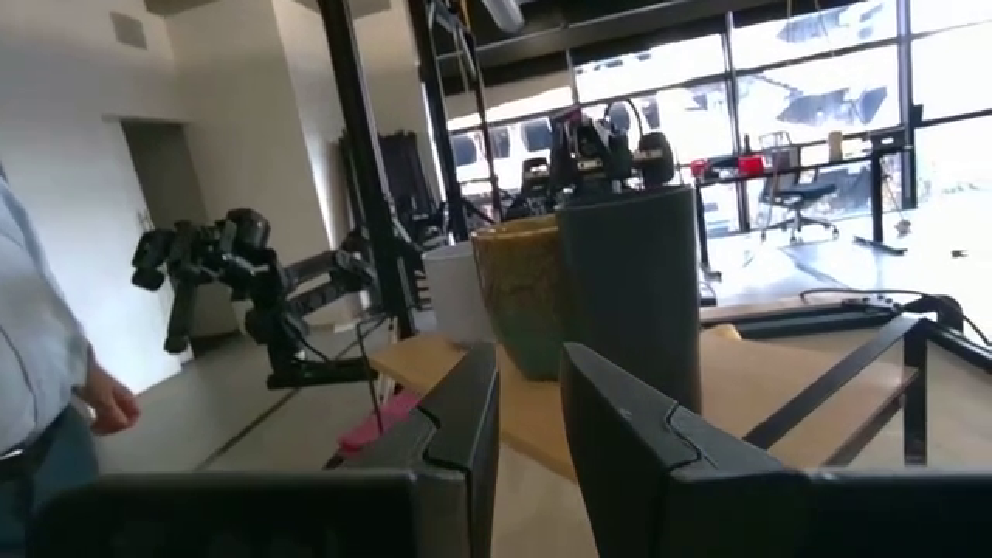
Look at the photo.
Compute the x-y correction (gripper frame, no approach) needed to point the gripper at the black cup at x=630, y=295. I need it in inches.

2.3 inches to the right, 1.7 inches down

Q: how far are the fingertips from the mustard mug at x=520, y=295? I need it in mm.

234 millimetres

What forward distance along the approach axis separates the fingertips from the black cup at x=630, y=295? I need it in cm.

14.5 centimetres

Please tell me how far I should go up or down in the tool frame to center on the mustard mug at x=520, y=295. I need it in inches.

2.9 inches down

